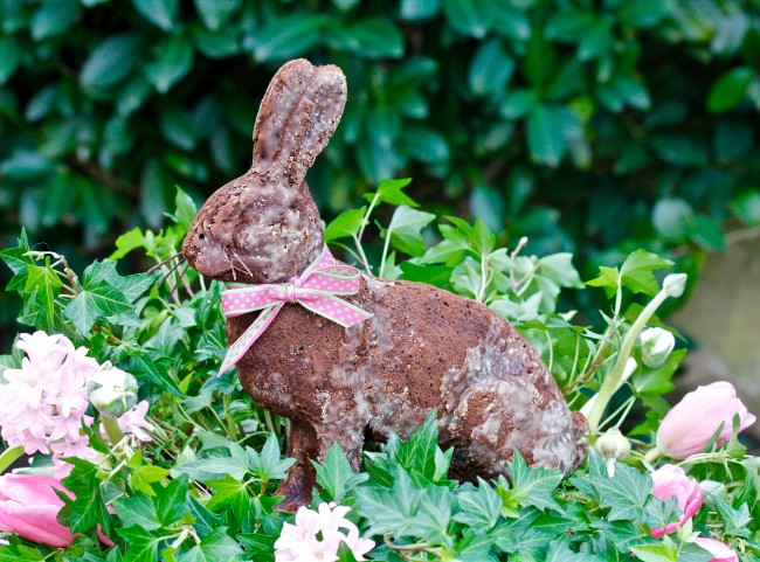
End to end, the pink polka dot ribbon at (294,292) spans about 8.3cm.
